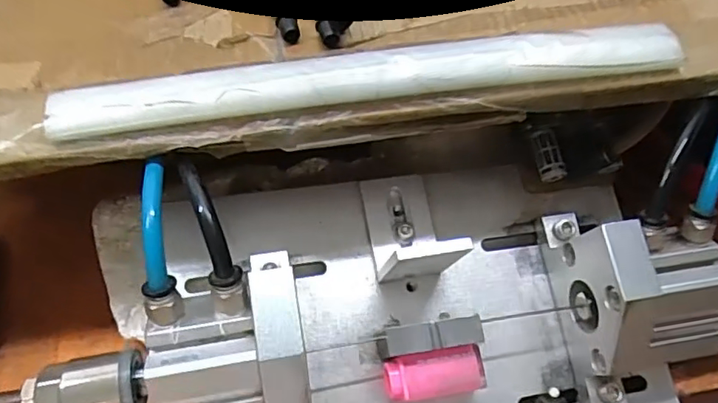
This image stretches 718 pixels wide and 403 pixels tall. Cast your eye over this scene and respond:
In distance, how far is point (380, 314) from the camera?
12.18 inches

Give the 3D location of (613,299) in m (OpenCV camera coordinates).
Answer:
(0.120, 0.046, 0.265)

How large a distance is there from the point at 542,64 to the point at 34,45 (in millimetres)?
249

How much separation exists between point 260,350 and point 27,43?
194 mm

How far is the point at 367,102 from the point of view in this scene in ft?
0.839

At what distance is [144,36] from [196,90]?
6.5 centimetres

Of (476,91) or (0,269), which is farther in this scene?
(0,269)

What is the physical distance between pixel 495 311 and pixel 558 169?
90 millimetres

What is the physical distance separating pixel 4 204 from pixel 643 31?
412 millimetres

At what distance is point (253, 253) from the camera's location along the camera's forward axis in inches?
11.90

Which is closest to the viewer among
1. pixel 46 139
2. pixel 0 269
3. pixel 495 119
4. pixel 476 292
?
pixel 46 139

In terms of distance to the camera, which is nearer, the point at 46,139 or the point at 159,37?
the point at 46,139

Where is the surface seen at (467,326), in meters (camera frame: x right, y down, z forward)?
(0.054, 0.063, 0.282)

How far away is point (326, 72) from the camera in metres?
0.251

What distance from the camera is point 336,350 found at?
30.0cm

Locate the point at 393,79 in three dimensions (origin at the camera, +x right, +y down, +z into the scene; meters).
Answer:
(0.016, -0.055, 0.254)

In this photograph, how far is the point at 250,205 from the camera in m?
0.329

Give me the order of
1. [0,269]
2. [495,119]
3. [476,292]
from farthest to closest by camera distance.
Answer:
[0,269] → [476,292] → [495,119]

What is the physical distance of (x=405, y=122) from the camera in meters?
0.266

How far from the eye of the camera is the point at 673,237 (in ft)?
0.946

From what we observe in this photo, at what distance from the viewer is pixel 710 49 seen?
0.932ft

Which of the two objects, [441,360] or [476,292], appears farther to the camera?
[476,292]

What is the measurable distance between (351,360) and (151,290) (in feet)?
0.381
